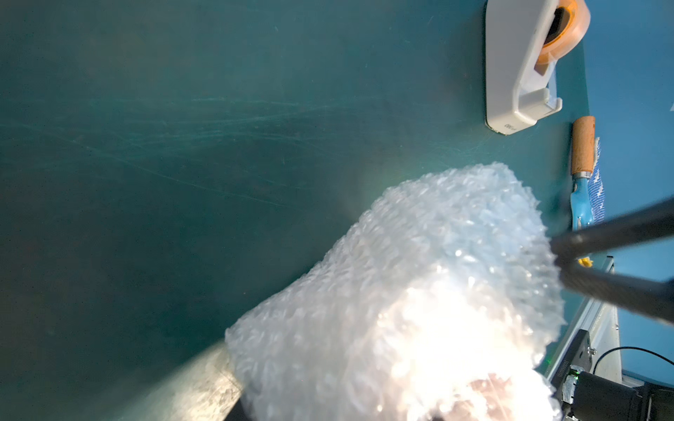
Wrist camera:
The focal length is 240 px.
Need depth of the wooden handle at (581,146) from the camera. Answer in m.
0.314
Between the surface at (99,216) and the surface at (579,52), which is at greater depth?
surface at (579,52)
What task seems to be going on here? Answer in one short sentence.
Something seems to be getting wrapped or handled in bubble wrap, perhaps for packing.
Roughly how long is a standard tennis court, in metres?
About 24 metres
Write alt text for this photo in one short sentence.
A close view from a robot or gripper camera shows a bubble-wrapped bundle over a dark green work surface, with other items along the edge.
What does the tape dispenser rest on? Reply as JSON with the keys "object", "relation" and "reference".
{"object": "tape dispenser", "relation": "on", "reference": "dark green surface"}
